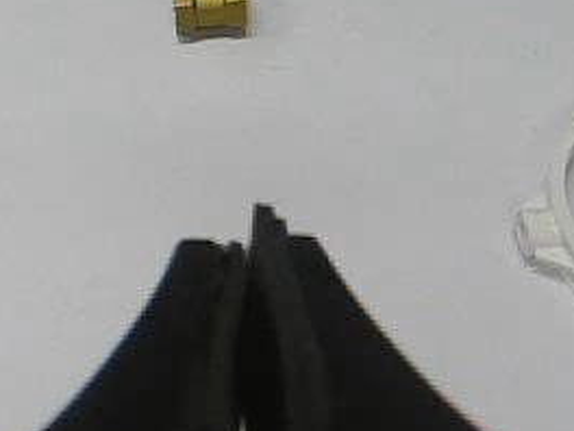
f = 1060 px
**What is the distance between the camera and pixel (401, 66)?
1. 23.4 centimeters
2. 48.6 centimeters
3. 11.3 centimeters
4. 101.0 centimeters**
2.

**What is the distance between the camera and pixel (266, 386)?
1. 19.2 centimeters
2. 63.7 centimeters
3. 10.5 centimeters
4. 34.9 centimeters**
3.

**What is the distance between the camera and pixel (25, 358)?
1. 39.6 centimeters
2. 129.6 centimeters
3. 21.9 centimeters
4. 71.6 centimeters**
1.

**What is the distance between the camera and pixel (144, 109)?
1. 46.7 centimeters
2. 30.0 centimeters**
1.

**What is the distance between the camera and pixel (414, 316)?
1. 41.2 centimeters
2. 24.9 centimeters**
1.

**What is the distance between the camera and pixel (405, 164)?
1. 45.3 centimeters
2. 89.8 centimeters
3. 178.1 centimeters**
1.

